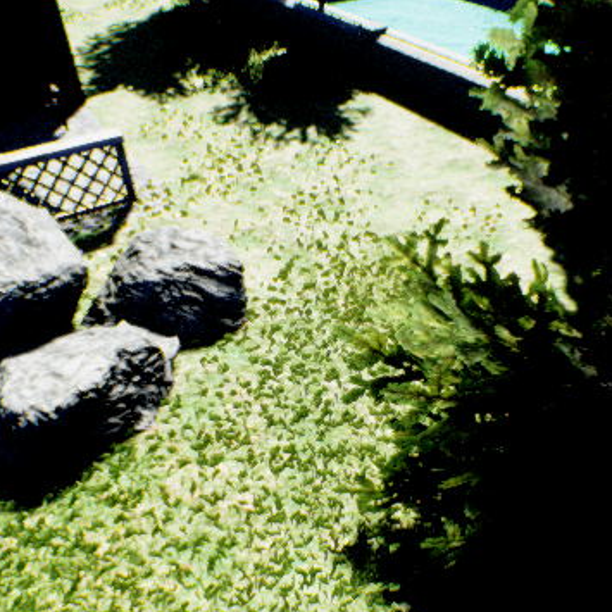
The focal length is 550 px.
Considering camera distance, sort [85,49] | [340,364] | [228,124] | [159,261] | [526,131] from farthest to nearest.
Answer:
[85,49] > [228,124] > [159,261] > [340,364] > [526,131]

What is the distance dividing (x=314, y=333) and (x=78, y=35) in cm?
1360

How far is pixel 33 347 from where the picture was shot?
218 inches

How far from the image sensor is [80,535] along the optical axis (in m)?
4.46

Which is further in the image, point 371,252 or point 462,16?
point 462,16

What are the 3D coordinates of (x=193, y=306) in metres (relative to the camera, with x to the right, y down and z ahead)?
(-1.26, 0.03, 6.31)

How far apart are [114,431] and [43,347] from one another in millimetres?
1175

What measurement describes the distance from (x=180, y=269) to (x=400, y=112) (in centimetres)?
705

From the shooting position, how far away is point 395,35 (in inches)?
610

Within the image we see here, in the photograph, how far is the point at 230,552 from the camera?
437cm

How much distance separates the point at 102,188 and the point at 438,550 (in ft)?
24.3

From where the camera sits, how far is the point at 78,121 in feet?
37.4

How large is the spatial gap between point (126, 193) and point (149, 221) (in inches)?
38.8

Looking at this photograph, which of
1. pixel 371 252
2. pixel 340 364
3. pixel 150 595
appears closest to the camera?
pixel 150 595

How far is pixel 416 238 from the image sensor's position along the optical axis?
438cm

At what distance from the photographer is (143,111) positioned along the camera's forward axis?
11777mm

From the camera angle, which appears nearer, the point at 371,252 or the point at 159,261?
the point at 159,261

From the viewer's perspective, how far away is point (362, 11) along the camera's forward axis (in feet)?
76.9

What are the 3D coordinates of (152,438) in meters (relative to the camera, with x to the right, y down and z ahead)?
(-1.49, 1.31, 5.29)

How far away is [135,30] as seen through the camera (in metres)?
16.3

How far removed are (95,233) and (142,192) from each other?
1.28 metres

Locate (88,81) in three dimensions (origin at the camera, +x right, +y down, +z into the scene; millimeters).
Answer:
(-4844, -4923, 13135)

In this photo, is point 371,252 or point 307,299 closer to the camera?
point 307,299
